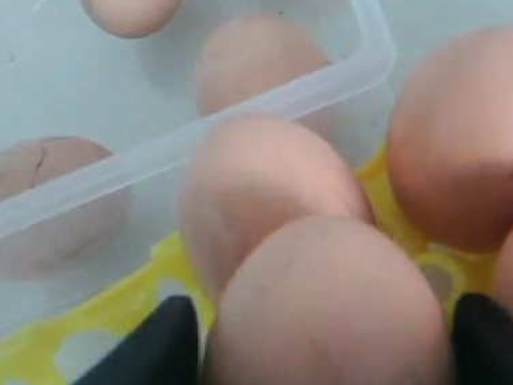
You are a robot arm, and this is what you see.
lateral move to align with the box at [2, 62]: 147 mm left
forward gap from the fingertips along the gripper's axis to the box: 211 mm
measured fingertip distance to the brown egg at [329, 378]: 32 mm
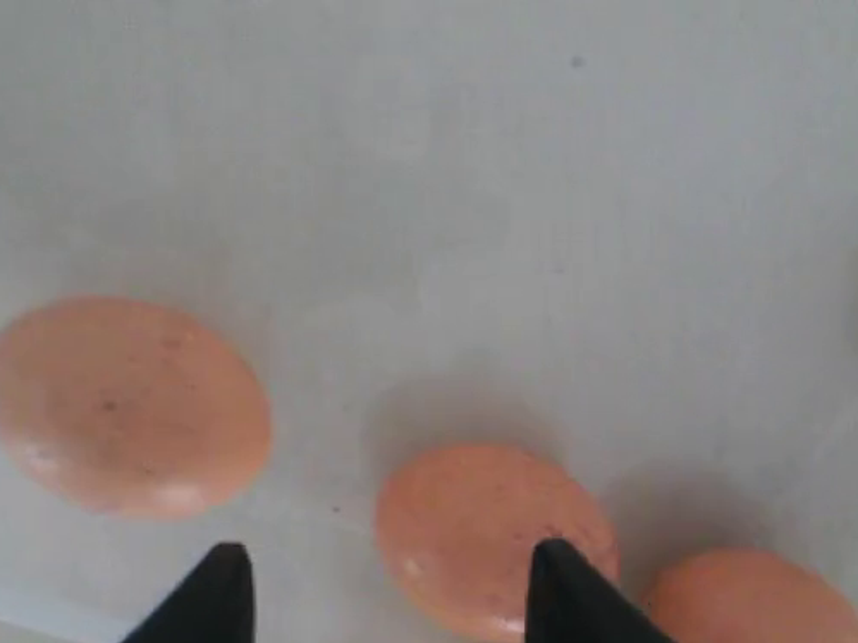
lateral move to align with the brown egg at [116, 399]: 51 mm left
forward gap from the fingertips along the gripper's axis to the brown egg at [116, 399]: 43 mm
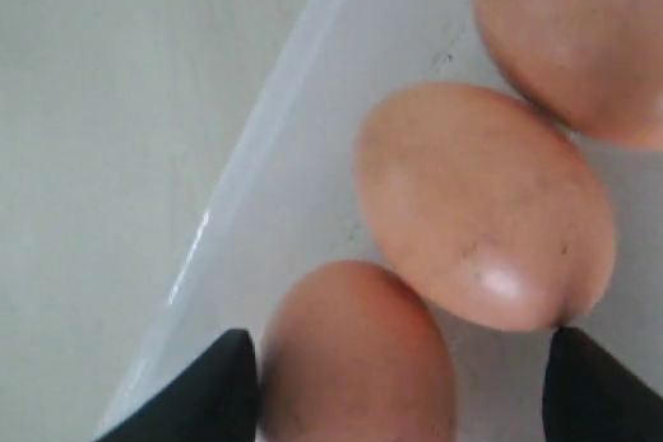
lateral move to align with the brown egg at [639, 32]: 38 mm right
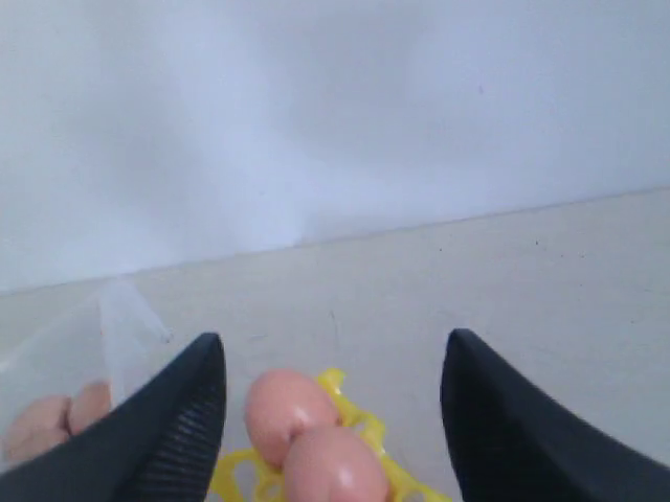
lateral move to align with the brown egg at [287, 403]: 20 mm left
